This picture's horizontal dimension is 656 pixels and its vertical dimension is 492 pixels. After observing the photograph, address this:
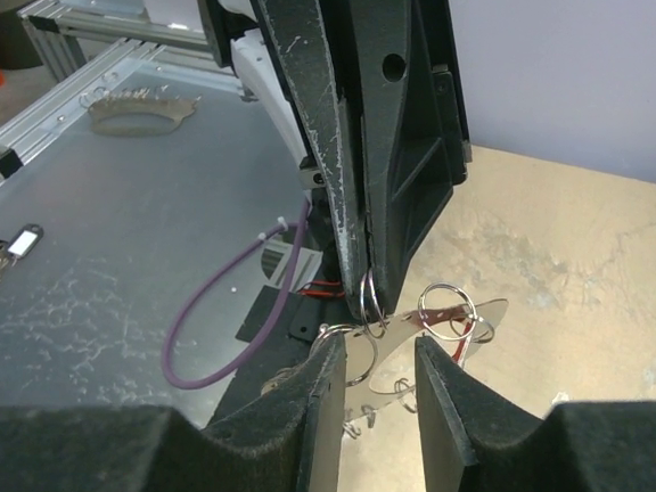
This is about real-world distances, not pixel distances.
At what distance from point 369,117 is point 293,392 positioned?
99 mm

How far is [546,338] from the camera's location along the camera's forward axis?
46.6 centimetres

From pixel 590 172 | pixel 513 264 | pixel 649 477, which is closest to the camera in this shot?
pixel 649 477

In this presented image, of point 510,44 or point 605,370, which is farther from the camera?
point 510,44

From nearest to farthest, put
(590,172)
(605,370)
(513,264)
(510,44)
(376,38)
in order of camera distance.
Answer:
(376,38) → (605,370) → (513,264) → (510,44) → (590,172)

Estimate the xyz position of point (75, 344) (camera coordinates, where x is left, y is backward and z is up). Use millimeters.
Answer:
(237, -499, -93)

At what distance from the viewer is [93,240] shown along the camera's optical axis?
1.921 feet

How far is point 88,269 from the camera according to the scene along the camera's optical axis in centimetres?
55.9

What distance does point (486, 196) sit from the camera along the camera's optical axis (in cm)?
59.9

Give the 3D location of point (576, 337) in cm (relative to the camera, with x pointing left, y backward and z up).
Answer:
(-24.6, -46.4, -9.1)

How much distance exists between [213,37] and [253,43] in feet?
0.14

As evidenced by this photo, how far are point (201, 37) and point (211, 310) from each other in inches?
22.86

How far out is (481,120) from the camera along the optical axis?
652 millimetres

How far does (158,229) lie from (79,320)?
0.424ft

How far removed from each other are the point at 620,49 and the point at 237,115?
0.50m

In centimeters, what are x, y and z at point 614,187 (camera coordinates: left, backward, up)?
(-36.6, -59.2, 7.5)

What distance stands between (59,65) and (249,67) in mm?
813

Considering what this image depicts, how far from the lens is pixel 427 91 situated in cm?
18.8

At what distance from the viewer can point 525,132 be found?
63.7 cm

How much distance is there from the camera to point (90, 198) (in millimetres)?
632

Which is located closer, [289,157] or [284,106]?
[284,106]

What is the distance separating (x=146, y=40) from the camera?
0.95 metres
